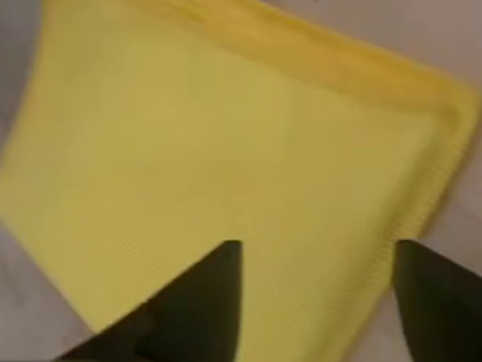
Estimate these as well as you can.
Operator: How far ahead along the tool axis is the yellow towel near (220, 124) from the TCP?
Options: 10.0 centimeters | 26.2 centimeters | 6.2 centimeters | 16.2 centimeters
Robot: 10.0 centimeters
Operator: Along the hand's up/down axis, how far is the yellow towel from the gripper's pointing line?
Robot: 0.4 centimeters up
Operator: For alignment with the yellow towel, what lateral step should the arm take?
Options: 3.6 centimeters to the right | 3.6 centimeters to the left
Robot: 3.6 centimeters to the left
